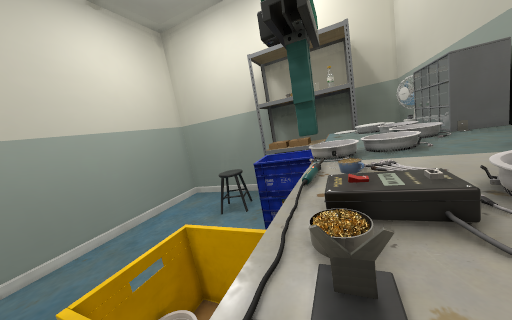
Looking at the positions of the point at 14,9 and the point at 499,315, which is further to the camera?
the point at 14,9

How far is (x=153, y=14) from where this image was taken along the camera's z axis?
2564 mm

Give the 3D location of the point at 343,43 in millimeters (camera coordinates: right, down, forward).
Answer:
(945, -1259, 2105)

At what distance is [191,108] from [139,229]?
184.9 centimetres

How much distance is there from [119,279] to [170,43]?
336.4 cm

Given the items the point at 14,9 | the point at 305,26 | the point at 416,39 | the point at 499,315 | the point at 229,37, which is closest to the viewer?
the point at 499,315

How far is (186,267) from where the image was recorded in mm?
747

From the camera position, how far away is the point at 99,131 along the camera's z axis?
213.6 centimetres

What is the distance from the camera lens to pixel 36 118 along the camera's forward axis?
170.3 centimetres

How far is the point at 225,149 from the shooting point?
2999 mm

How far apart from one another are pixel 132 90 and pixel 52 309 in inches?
89.54

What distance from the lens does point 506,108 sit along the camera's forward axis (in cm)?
69.6

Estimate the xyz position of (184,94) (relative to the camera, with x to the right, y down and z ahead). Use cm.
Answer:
(-113.1, -103.6, 308.1)

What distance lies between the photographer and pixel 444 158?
1.471 ft

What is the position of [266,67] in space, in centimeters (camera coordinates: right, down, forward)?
(13.5, -118.6, 249.7)

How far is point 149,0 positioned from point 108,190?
89.15 inches

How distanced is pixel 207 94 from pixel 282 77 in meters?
1.161

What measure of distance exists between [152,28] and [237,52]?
138.9 cm

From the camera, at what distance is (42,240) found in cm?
166.5

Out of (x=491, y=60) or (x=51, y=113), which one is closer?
(x=491, y=60)

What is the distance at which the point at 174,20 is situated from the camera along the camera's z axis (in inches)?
108.90

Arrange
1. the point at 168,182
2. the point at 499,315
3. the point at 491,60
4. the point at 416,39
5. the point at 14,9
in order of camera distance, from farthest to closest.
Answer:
1. the point at 168,182
2. the point at 14,9
3. the point at 416,39
4. the point at 491,60
5. the point at 499,315
